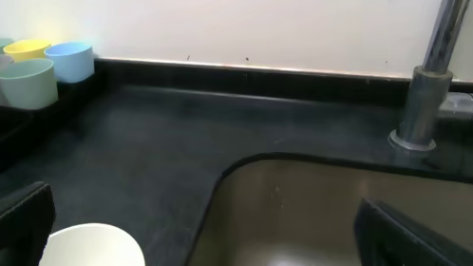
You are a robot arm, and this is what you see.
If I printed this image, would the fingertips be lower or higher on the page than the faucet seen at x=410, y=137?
lower
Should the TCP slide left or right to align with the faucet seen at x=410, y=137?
right
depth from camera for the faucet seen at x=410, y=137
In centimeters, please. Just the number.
38.7
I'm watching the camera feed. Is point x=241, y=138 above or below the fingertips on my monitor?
above
